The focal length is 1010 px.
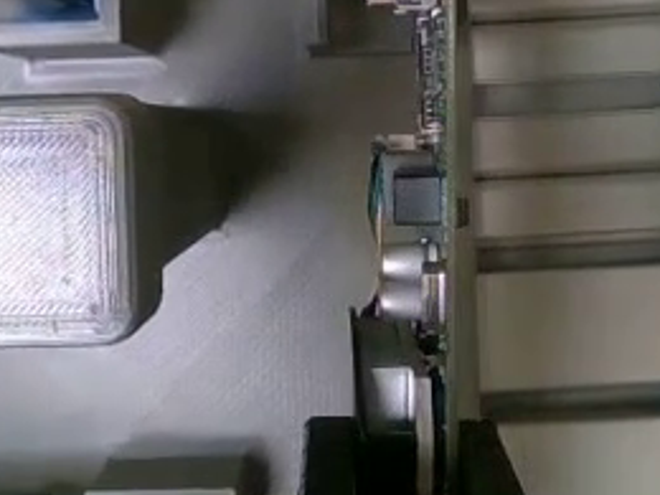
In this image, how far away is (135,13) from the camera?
0.730ft

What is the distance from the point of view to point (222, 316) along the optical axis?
0.837 feet

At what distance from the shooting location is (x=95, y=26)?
211 millimetres

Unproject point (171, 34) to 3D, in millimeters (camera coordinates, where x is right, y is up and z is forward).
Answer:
(-39, 53, 245)

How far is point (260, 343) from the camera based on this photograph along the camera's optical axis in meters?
0.256

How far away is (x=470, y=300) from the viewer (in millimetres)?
253

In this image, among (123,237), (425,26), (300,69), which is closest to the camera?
(123,237)

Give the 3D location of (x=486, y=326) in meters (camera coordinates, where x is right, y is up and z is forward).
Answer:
(0.040, -0.020, 0.259)

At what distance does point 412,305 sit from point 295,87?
0.326 ft

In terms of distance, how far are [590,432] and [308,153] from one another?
0.102 metres

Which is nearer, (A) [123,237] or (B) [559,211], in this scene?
(A) [123,237]

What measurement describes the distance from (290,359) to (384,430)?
9.9 cm

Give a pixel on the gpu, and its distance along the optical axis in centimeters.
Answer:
(420, 158), 16.3 centimeters

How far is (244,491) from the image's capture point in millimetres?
251

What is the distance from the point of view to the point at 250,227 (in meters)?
0.252

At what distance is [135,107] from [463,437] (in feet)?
0.251

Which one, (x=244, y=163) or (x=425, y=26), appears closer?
(x=425, y=26)

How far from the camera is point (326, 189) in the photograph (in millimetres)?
250
